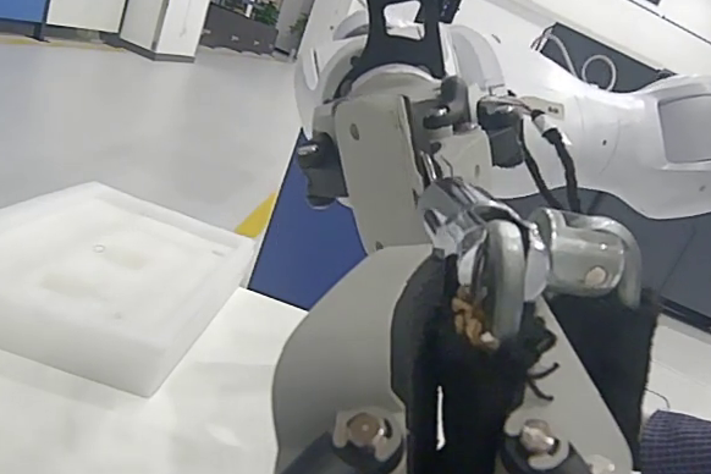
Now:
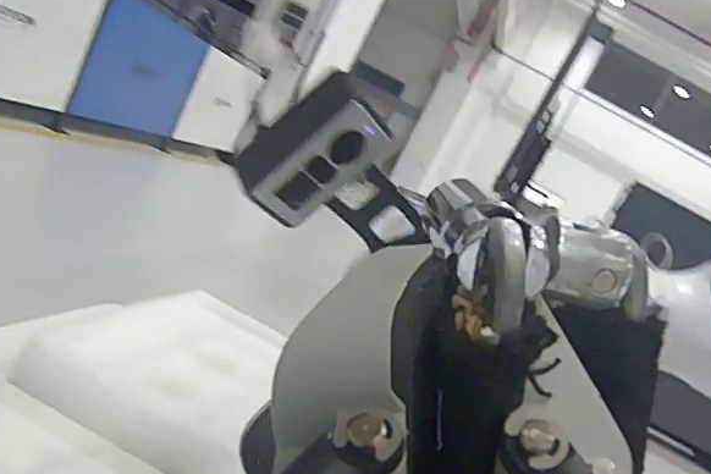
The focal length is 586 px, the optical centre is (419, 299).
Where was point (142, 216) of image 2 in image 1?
[29, 118]
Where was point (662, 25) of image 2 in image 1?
out of view
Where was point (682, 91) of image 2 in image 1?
out of view
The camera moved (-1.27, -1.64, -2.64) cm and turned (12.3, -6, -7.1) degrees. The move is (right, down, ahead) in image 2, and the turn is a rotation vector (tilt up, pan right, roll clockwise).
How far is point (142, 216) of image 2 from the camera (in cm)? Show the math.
Match in image 1: (29, 118)
Lens distortion: too large to triangulate
Depth ≈ 332.3 cm
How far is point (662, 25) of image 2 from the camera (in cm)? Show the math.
Match in image 1: out of view, so can't triangulate
Depth ≈ 719.8 cm
